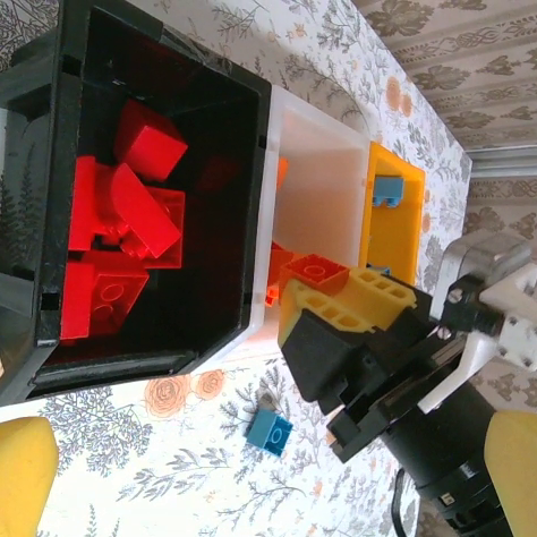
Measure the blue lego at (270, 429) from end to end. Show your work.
Real size ≈ 3.0 cm
Edge pixels: (262, 447), (277, 416)
Apparent size = sqrt((277 - 262)^2 + (447 - 416)^2) = 34 px
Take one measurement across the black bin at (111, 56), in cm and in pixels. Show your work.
Real size ≈ 12.7 cm
Edge pixels: (4, 199), (256, 218)
Apparent size = sqrt((256 - 4)^2 + (218 - 199)^2) = 253 px
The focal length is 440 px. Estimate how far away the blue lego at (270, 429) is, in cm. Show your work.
Depth = focal length * real size / apparent size = 440 * 3.0 / 34 = 38.8 cm
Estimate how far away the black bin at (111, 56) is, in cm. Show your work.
Depth = focal length * real size / apparent size = 440 * 12.7 / 253 = 22.1 cm
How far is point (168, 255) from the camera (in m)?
0.276
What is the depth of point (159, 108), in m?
0.269
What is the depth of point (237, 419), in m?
0.375
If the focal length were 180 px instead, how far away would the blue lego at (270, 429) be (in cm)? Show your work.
Depth = focal length * real size / apparent size = 180 * 3.0 / 34 = 15.9 cm
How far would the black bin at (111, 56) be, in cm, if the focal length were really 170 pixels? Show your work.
Depth = focal length * real size / apparent size = 170 * 12.7 / 253 = 8.5 cm
